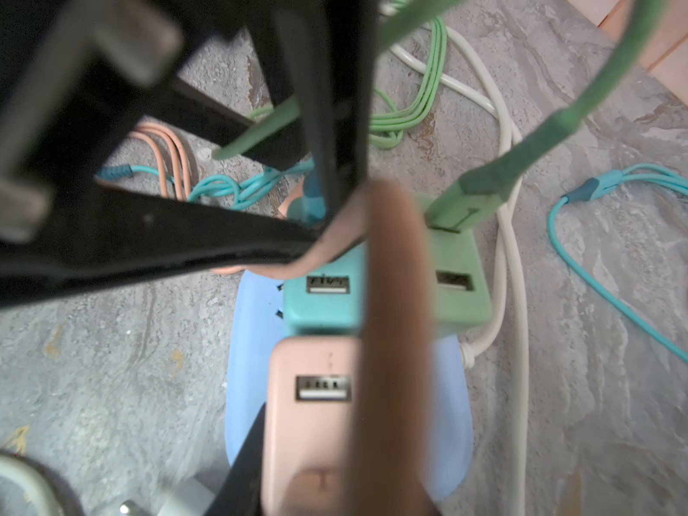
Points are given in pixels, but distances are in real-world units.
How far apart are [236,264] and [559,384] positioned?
0.181m

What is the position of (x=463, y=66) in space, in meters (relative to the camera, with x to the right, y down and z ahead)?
(0.097, -0.150, 0.250)

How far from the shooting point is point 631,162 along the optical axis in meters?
0.236

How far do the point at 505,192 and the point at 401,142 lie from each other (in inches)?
5.85

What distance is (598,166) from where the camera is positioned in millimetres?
230

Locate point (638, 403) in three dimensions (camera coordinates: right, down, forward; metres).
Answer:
(0.149, 0.070, 0.169)

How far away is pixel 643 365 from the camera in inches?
6.98

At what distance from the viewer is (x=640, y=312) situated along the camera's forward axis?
18.9cm

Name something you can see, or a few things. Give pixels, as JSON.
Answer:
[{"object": "pink cable", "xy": [392, 312]}]

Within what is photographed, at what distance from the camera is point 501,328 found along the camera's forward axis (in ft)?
0.559

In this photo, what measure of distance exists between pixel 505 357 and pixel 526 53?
0.253 meters

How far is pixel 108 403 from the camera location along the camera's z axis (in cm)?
12.5

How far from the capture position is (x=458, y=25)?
27.3cm

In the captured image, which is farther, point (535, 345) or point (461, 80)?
point (461, 80)

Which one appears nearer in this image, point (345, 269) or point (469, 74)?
point (345, 269)

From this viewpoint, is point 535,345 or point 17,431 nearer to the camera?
point 17,431

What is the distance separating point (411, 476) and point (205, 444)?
10.5 cm

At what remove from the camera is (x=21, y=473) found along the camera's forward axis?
10.7 centimetres
